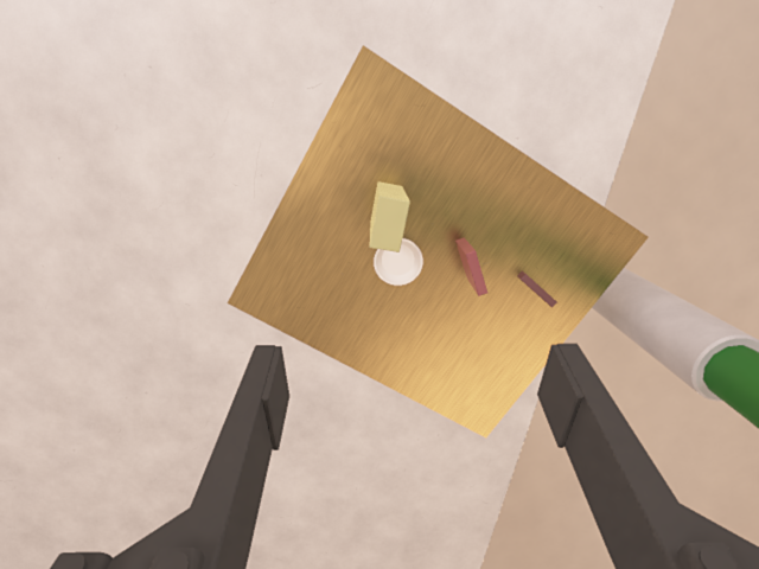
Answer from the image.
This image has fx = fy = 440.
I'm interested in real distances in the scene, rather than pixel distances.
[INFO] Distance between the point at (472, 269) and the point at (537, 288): 4.1 inches
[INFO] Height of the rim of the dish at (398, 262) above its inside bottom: 0.3 inches
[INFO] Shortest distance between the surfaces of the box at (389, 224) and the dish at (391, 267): 0.4 inches
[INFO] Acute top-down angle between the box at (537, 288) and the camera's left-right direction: 41°
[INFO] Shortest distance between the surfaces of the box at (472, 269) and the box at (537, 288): 1.9 inches
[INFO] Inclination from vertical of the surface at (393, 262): 90°
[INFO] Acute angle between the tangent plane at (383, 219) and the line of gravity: 90°
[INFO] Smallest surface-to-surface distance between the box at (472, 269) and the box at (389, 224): 2.8 inches
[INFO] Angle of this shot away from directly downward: 19°
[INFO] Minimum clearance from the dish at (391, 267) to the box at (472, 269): 1.6 inches
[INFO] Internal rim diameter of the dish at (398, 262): 1.9 inches
